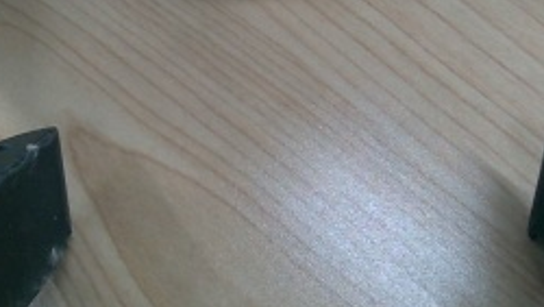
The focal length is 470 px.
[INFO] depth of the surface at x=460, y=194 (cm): 10.3
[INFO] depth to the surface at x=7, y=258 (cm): 6.8
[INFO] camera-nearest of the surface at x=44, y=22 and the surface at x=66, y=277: surface at x=66, y=277
